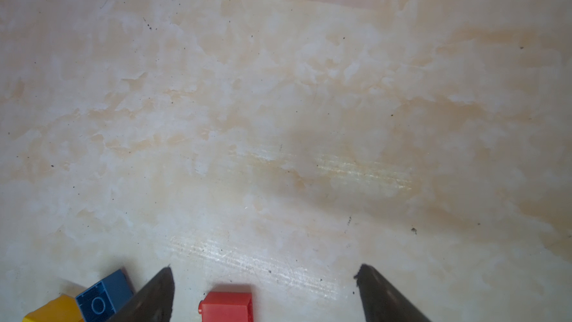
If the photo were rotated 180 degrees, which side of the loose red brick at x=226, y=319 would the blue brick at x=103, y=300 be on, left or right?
right
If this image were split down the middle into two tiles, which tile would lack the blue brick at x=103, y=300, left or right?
right
